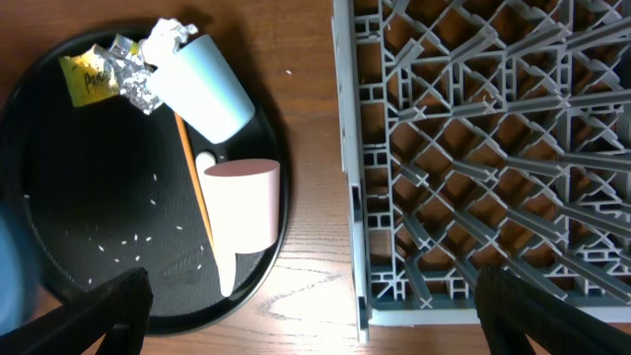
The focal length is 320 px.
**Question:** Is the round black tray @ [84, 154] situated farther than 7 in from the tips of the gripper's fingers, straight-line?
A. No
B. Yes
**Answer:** B

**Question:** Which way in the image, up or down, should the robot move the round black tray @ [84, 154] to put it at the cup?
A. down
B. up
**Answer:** B

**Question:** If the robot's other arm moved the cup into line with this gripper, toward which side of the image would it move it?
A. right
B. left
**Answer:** A

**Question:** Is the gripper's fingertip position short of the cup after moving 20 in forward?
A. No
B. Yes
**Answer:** A

